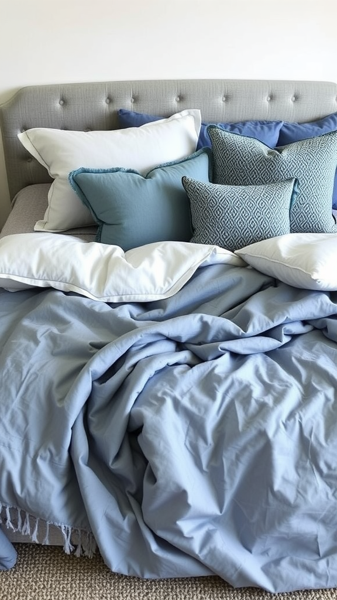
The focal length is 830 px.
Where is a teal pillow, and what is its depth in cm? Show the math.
Location: (141, 201)
Opposite edges: (89, 208), (208, 180)
Apparent span = sqrt((208 - 89)^2 + (208 - 180)^2) = 122 px
Real span ≈ 46.9 cm
Distance = focal length * real span / apparent span = 830 * 46.9 / 122 = 319.1 cm
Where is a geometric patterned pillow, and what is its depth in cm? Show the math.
Location: (239, 211)
Opposite edges: (191, 215), (289, 208)
Apparent span = sqrt((289 - 191)^2 + (215 - 208)^2) = 98 px
Real span ≈ 36.7 cm
Distance = focal length * real span / apparent span = 830 * 36.7 / 98 = 310.8 cm
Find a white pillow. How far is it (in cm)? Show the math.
Location: (104, 156)
Opposite edges: (54, 177), (199, 122)
Apparent span = sqrt((199 - 54)^2 + (177 - 122)^2) = 155 px
Real span ≈ 63.9 cm
Distance = focal length * real span / apparent span = 830 * 63.9 / 155 = 342.2 cm
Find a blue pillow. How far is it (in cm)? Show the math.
Location: (205, 141)
Opposite edges: (118, 118), (279, 133)
Apparent span = sqrt((279 - 118)^2 + (133 - 118)^2) = 162 px
Real span ≈ 70.5 cm
Distance = focal length * real span / apparent span = 830 * 70.5 / 162 = 361.2 cm
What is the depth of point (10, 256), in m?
2.93
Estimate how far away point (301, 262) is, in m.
2.81
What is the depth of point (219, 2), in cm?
362.0
